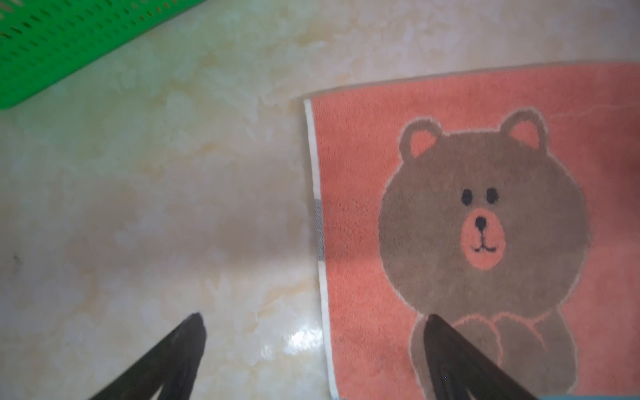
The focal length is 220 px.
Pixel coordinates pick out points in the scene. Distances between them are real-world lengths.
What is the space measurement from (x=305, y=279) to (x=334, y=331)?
0.045 meters

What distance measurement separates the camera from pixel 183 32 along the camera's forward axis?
0.645 ft

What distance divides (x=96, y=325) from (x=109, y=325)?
0.011m

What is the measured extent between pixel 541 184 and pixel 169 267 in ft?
1.013

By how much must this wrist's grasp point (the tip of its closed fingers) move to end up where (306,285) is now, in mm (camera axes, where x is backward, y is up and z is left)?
(-89, -15, 4)

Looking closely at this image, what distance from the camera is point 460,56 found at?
7.32 inches

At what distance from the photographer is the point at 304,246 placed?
0.185 m

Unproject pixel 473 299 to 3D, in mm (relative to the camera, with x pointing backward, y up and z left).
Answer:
(-175, -73, -126)

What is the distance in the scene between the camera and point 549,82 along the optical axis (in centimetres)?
18.1

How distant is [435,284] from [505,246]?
60 millimetres

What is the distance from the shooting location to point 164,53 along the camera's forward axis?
0.644ft

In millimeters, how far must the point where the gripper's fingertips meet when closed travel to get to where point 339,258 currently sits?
91

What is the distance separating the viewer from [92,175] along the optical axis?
194 millimetres

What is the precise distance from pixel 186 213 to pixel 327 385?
176 millimetres

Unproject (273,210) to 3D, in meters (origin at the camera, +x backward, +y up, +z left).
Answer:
(-0.187, -0.008, 0.032)

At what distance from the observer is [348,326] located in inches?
7.06

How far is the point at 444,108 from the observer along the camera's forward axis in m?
0.183

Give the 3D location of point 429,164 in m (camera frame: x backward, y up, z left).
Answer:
(-0.182, 0.027, -0.096)

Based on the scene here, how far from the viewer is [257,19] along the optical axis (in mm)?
194

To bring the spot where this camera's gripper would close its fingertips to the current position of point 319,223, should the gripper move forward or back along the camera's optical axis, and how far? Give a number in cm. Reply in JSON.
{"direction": "forward", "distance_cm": 9.0}

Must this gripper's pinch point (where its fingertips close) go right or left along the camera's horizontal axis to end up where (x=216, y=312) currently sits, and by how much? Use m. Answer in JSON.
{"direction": "left", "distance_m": 0.079}

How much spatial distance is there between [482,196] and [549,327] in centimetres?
10.5
